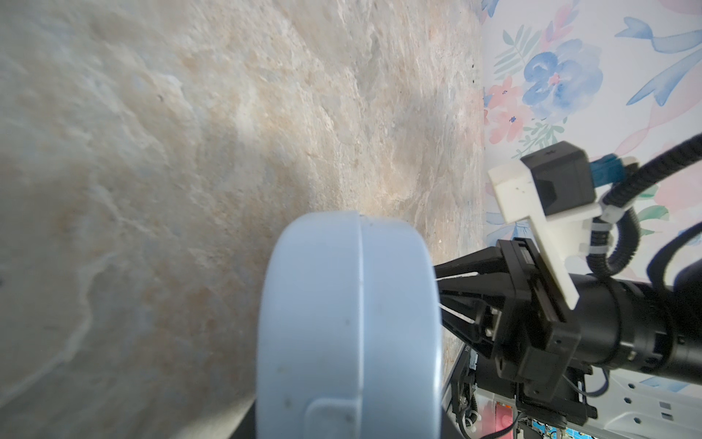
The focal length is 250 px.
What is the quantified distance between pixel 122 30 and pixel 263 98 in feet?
0.16

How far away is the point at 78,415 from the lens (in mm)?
67

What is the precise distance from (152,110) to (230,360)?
0.09 metres

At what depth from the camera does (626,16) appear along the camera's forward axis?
1.611 ft

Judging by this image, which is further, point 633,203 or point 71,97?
point 633,203

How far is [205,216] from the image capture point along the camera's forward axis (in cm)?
9.3

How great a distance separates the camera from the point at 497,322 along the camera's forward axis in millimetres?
175

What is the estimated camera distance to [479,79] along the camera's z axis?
542mm

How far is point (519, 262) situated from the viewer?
0.19m

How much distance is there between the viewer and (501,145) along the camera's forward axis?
636 mm

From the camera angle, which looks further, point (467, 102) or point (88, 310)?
point (467, 102)

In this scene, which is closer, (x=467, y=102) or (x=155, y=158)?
(x=155, y=158)

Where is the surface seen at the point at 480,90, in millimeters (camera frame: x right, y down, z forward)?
(310, -287, 562)

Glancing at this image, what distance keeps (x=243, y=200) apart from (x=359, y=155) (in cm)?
9.4

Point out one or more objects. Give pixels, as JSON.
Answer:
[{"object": "alarm", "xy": [341, 323]}]

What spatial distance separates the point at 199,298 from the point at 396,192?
0.17m

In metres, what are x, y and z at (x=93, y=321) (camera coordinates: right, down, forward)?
(-0.072, 0.026, 0.069)

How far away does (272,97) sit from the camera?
11.7 cm
